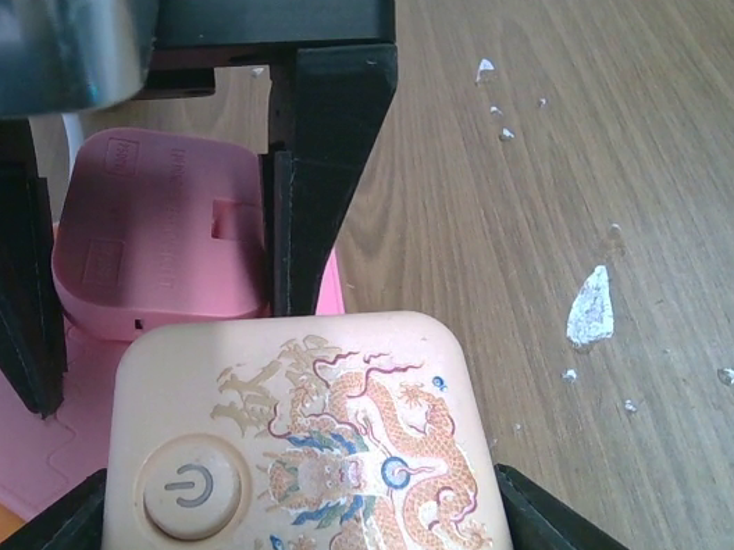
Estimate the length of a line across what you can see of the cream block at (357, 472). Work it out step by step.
True size ≈ 5.5 cm
Edge pixels: (109, 472), (494, 472)
Size in the image = 494 - 109 = 385 px
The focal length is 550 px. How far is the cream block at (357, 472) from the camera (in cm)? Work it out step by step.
Depth = focal length × true size / size in the image = 550 × 5.5 / 385 = 7.9 cm
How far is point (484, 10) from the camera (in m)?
0.242
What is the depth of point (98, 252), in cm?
13.8
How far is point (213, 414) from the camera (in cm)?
8.0
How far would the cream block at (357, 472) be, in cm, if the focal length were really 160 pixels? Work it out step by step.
Depth = focal length × true size / size in the image = 160 × 5.5 / 385 = 2.3 cm
